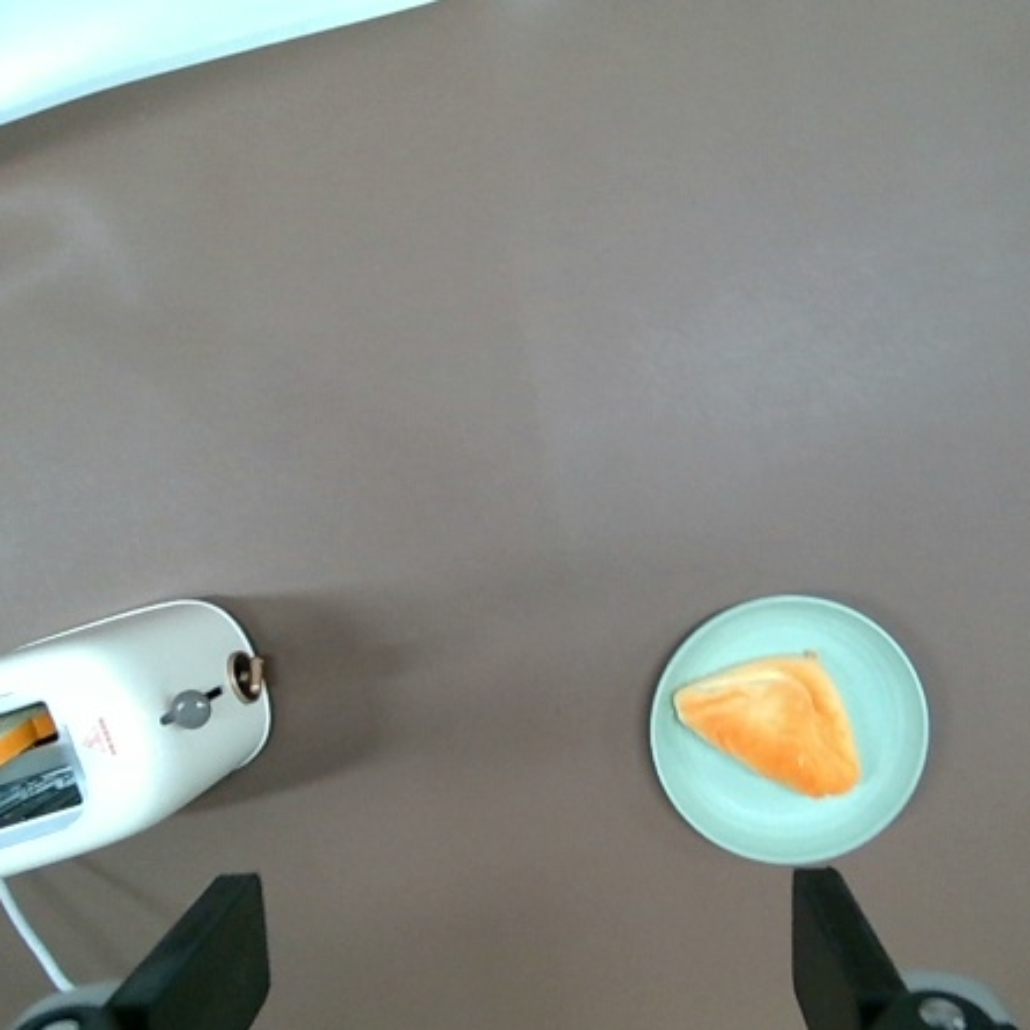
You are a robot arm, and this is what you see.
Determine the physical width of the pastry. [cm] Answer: 9.1 cm.
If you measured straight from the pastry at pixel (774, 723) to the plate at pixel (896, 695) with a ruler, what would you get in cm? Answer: 10.1 cm.
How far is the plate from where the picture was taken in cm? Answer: 65.0 cm.
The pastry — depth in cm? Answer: 62.0 cm.
